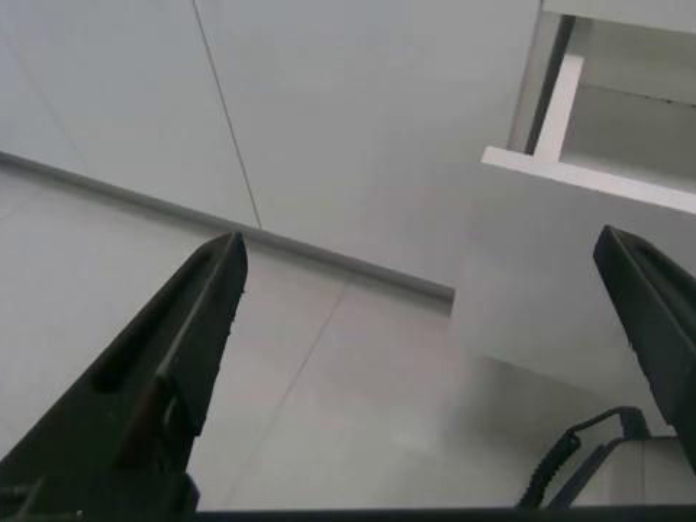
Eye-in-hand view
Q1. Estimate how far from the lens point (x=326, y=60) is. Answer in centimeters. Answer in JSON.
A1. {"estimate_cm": 52.8}

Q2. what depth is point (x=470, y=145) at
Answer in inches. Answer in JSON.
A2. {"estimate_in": 20.4}

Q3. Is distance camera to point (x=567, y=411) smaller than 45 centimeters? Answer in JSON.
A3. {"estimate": false}

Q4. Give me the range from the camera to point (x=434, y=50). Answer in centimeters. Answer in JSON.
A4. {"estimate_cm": 46.5}

